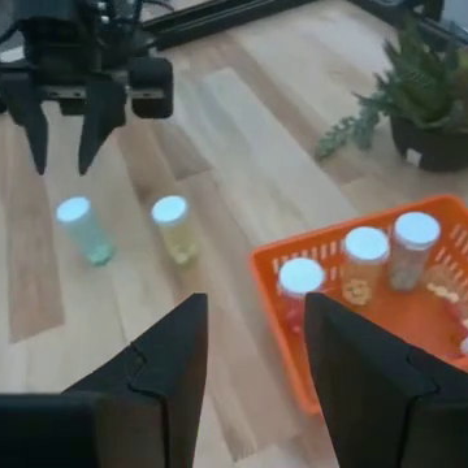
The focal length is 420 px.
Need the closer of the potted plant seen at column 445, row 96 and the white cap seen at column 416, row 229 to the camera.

The white cap

